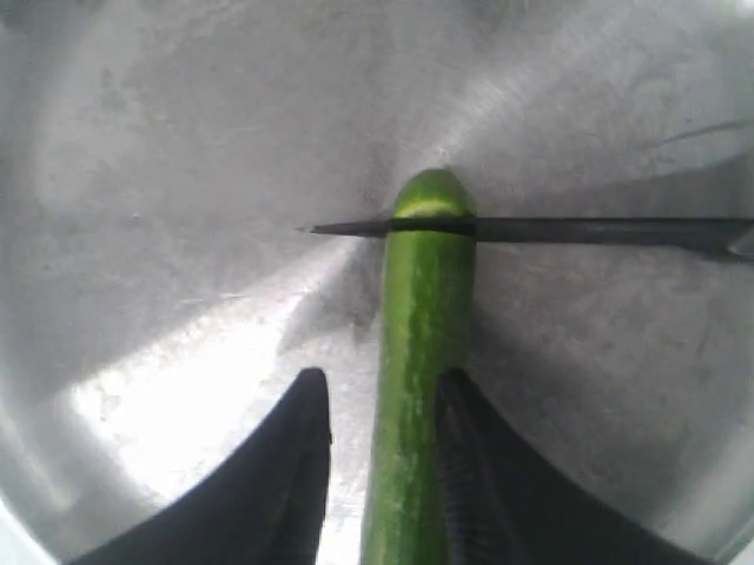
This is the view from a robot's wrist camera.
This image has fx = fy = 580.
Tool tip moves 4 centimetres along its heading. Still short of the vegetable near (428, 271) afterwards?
no
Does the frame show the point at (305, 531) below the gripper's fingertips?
yes
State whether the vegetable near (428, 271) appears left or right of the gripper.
right
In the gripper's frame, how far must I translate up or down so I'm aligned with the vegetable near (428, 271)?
up 2.0 centimetres
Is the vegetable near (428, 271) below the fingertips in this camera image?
no
